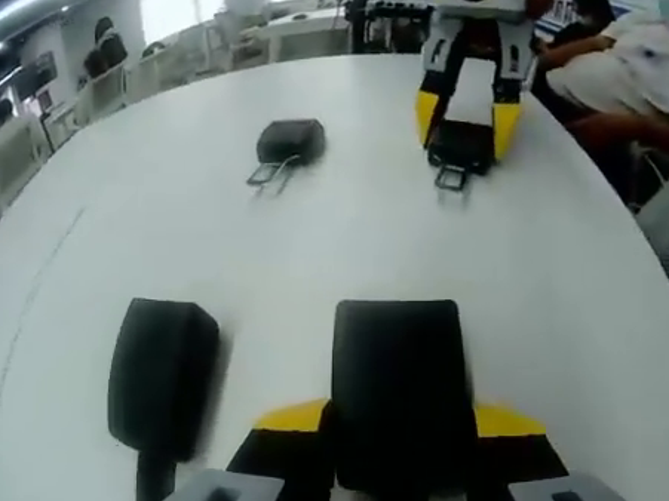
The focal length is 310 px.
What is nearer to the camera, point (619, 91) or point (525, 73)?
point (525, 73)

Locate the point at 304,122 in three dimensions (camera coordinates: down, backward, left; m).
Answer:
(-0.114, -0.264, 0.030)

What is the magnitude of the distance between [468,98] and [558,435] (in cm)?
37.8

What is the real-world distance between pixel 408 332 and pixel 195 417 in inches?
4.47

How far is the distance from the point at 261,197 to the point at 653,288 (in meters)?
0.300

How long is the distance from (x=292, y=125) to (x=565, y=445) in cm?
29.8

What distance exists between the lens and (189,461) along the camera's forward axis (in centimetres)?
11.7

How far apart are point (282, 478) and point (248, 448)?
0.056 feet

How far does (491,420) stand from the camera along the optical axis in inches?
3.20

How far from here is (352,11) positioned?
24.70 inches

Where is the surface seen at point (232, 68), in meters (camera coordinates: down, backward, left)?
(-1.258, -1.873, 0.778)

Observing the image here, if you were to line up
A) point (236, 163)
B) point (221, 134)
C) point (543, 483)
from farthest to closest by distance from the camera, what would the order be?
point (221, 134) → point (236, 163) → point (543, 483)

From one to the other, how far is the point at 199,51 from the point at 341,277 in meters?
3.468

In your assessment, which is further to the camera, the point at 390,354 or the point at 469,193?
the point at 469,193

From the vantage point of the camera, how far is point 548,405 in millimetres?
107

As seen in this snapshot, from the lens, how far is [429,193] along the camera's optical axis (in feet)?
0.712

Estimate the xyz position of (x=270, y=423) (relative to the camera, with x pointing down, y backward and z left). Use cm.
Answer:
(5.5, -9.0, 2.3)

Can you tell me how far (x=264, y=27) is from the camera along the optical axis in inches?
54.42

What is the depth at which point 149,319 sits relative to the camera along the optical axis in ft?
0.460

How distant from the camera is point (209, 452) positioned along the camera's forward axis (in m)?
0.120

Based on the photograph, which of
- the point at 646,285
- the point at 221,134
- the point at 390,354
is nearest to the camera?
the point at 390,354

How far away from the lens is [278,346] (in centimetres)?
15.5

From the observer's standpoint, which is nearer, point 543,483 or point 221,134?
point 543,483
